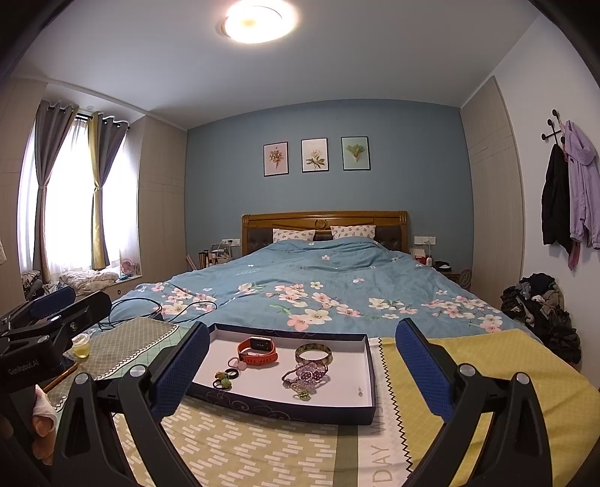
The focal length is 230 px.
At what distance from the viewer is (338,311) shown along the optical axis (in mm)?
758

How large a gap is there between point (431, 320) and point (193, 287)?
114.6 cm

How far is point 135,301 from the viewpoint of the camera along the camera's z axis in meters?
0.842

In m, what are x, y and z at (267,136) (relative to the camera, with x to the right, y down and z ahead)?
(-0.403, -1.484, 2.471)

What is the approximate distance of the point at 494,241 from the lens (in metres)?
1.675

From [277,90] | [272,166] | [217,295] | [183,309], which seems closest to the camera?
[183,309]

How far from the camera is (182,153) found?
2.656 meters

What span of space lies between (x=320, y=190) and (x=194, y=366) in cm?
249.1

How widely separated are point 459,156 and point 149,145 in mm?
3647

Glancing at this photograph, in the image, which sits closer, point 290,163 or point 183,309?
point 183,309

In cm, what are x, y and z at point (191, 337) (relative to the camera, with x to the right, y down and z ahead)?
(-5.0, 3.5, 9.1)

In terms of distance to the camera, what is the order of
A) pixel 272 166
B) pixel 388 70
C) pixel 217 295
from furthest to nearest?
1. pixel 272 166
2. pixel 388 70
3. pixel 217 295

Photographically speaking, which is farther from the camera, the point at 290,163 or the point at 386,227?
the point at 290,163

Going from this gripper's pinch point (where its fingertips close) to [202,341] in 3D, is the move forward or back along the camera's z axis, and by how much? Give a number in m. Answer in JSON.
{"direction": "back", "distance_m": 0.030}

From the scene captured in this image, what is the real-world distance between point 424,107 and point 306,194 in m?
1.847

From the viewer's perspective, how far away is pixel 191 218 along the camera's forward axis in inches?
111.99

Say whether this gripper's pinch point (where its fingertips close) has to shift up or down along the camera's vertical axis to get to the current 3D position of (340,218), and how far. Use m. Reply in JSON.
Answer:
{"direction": "up", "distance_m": 0.457}

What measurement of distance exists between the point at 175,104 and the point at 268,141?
1259 mm

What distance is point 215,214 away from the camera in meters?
2.753

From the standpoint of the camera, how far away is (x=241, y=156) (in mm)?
2576

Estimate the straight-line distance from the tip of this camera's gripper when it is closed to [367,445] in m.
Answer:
0.179

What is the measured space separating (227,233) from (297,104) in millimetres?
1826

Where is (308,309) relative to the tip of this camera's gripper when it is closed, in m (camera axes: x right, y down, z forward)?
(0.023, 0.128, 0.610)

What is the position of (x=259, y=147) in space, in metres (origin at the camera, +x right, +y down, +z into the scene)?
(-0.503, -1.356, 2.513)

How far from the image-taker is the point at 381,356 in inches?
13.92

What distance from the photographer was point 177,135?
8.214ft

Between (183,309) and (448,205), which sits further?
(448,205)
